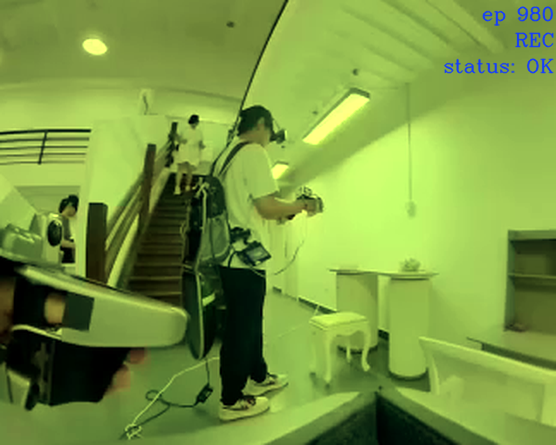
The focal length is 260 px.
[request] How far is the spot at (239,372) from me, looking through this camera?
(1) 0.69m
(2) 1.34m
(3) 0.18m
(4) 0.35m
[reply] 2
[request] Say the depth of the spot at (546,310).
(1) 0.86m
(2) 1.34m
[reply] 1
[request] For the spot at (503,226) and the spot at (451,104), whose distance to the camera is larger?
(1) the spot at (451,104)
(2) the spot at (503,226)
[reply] 1
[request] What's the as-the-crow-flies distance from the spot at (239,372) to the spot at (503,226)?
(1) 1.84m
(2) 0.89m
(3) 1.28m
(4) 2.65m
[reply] 1
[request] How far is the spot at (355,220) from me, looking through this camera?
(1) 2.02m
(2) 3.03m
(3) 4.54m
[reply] 2
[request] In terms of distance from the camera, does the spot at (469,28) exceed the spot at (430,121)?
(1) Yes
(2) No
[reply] 2
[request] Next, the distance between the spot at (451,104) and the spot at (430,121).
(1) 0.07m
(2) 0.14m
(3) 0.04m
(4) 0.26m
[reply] 4
